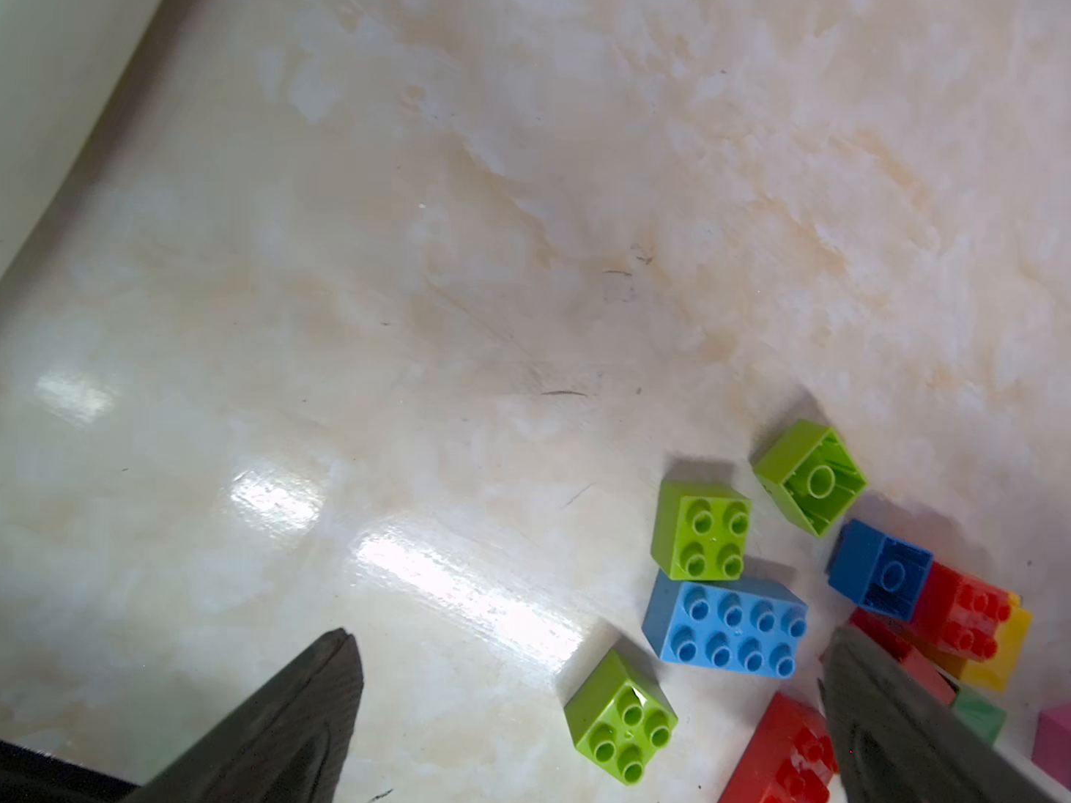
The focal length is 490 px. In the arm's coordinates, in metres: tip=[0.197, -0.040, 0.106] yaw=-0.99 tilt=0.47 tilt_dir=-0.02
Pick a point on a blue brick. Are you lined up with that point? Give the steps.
Blue brick: at (737, 626)
Where the gripper would land: (514, 501)
Error right in the picture ≈ 0.086 m
Error up in the picture ≈ -0.050 m
Picture right, in the arm's axes = (cos(yaw), sin(yaw)) = (cos(-0.99), sin(-0.99)) = (0.549, -0.836)
Picture up, in the arm's axes = (-sin(yaw), cos(yaw)) = (0.836, 0.549)
Move = error right * picture right + error up * picture up = 0.086 * (0.549, -0.836) + (-0.050) * (0.836, 0.549) = (0.005, -0.099) m
Target = tip + move = (0.197, -0.040) + (0.005, -0.099) = (0.202, -0.139) m
Length of the move = sqrt(0.005^2 + (-0.099)^2) = 0.099 m
Lined up (within 0.02 m)? 0.099 >= 0.02, so no
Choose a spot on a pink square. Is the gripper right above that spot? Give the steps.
Pink square: at (1064, 723)
Where the gripper would land: (514, 501)
Error right in the picture ≈ 0.314 m
Error up in the picture ≈ -0.152 m
Picture right, in the arm's axes = (cos(yaw), sin(yaw)) = (cos(-0.99), sin(-0.99)) = (0.549, -0.836)
Picture up, in the arm's axes = (-sin(yaw), cos(yaw)) = (0.836, 0.549)
Move = error right * picture right + error up * picture up = 0.314 * (0.549, -0.836) + (-0.152) * (0.836, 0.549) = (0.045, -0.346) m
Target = tip + move = (0.197, -0.040) + (0.045, -0.346) = (0.242, -0.386) m
Length of the move = sqrt(0.045^2 + (-0.346)^2) = 0.349 m
Lined up (within 0.02 m)? 0.349 >= 0.02, so no
